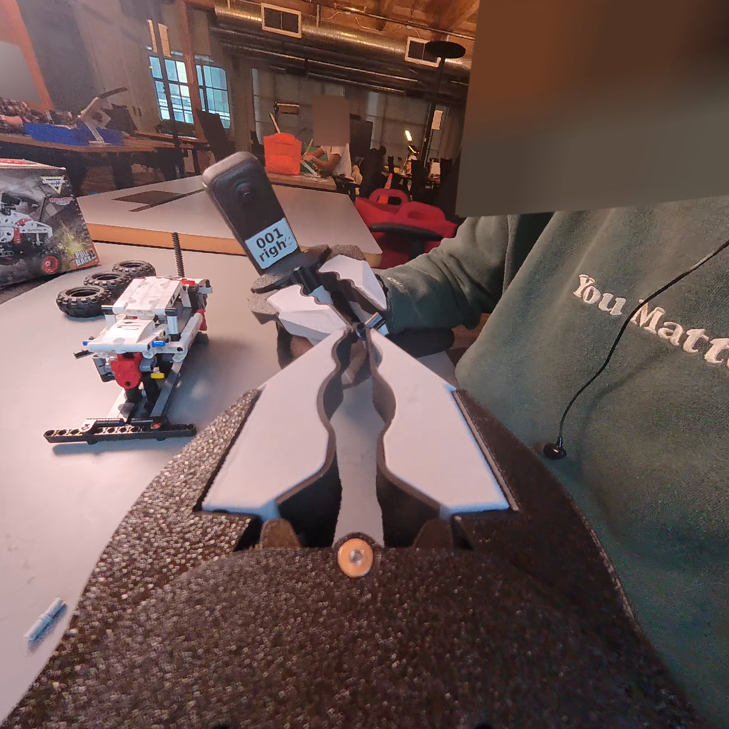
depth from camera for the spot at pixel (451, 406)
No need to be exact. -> Roughly 9 centimeters.
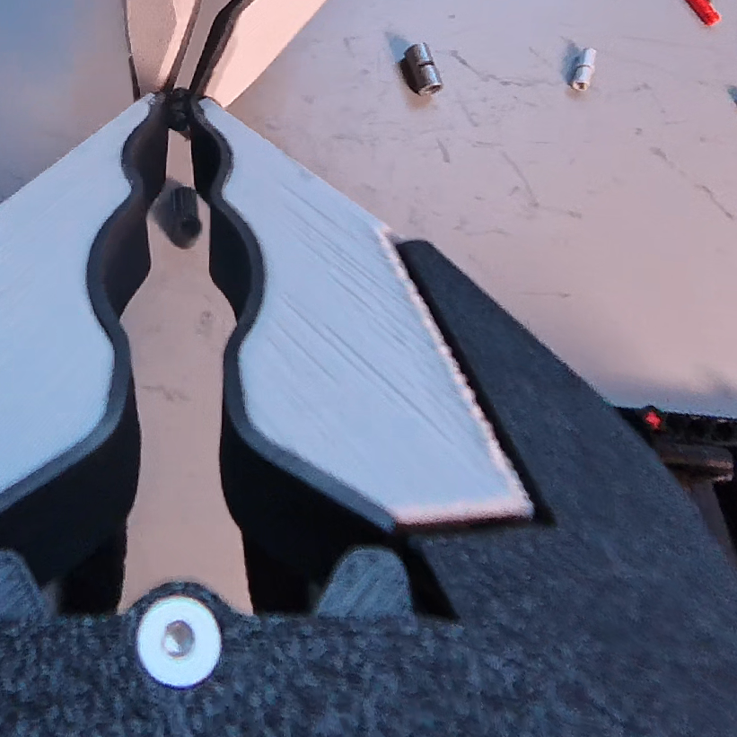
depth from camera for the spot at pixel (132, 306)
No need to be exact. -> Roughly 18 centimeters.
